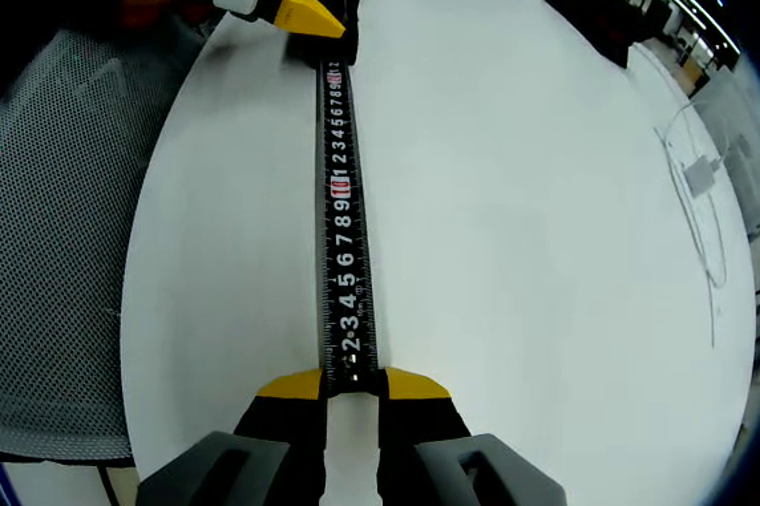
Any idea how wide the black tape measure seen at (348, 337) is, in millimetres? Roughly 21mm.
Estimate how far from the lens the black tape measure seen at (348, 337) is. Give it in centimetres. Roughly 11.1cm.
